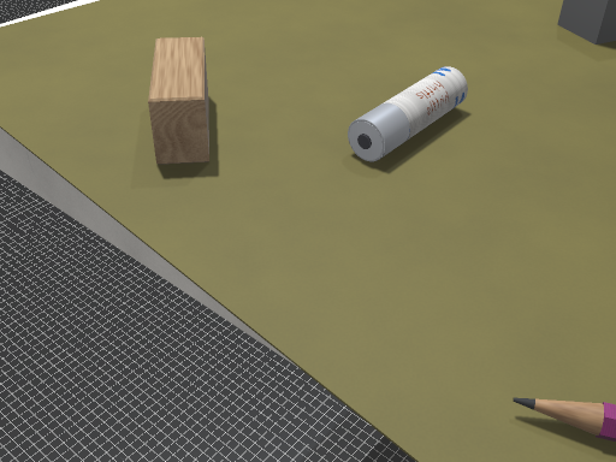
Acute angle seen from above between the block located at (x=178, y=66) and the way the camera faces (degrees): 8
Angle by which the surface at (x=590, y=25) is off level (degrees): 90
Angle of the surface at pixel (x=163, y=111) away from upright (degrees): 0
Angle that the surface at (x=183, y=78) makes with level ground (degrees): 0
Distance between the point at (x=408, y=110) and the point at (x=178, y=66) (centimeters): 9.4
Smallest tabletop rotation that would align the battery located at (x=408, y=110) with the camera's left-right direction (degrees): 50
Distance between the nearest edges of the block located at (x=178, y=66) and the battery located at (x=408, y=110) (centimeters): 5.6
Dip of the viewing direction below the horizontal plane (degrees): 38
